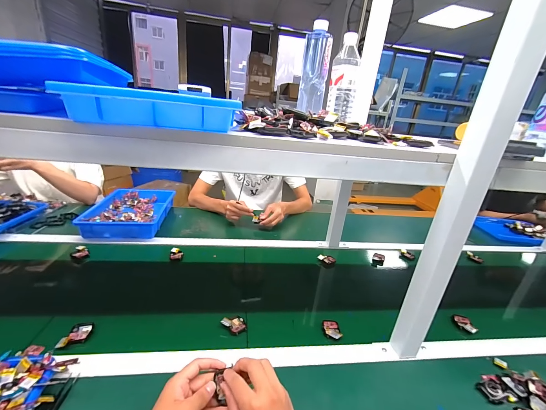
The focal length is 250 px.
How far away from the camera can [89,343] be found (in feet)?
1.576

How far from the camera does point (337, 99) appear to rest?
0.618m

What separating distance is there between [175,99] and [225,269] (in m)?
1.040

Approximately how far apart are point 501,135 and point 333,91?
37.8 cm

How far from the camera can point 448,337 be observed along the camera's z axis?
0.609 metres

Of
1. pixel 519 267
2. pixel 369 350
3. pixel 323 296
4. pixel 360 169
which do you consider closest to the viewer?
pixel 360 169

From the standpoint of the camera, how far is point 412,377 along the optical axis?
47.2cm

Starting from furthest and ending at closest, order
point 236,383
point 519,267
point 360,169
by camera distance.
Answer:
1. point 519,267
2. point 360,169
3. point 236,383

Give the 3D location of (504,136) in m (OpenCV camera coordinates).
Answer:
(0.328, -0.098, 0.356)

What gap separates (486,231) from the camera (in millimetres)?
1156

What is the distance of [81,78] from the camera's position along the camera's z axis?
0.478 metres

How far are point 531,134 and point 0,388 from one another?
3.467 ft

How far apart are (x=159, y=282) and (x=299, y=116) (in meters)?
1.011

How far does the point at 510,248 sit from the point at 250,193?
1.170 metres

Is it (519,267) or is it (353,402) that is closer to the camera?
(353,402)

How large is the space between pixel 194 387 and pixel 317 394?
210 mm

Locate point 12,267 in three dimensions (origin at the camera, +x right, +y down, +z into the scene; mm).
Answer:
(-976, 235, 942)

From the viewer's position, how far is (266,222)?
958 millimetres

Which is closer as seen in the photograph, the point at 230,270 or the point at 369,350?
the point at 369,350

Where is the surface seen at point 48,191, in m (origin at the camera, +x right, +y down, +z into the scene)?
(-0.936, -0.058, 1.047)

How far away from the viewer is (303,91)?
59.4 centimetres

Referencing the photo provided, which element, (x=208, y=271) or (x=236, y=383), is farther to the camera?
(x=208, y=271)

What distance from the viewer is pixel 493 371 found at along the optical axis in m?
0.498
